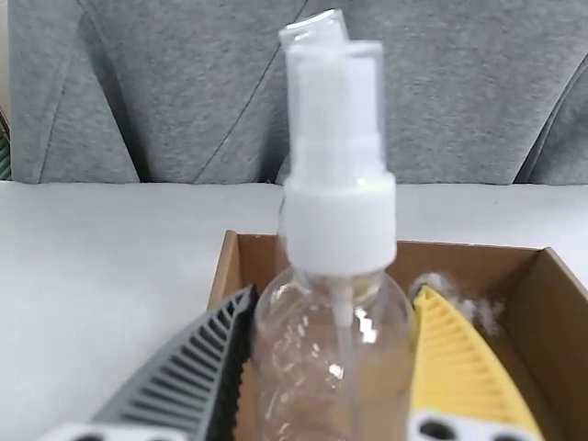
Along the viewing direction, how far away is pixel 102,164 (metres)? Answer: ~0.409 metres
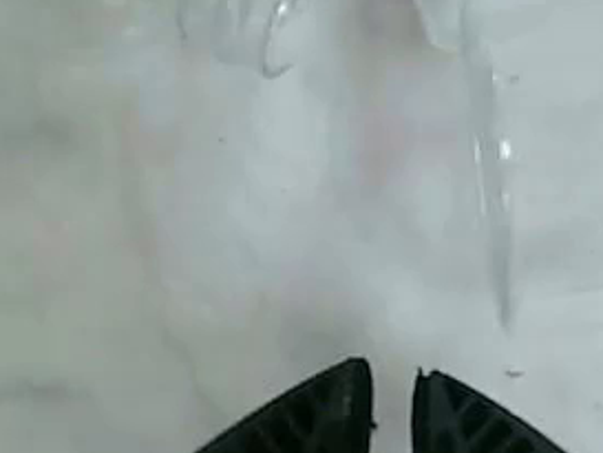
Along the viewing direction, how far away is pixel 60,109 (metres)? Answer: ~0.159 metres
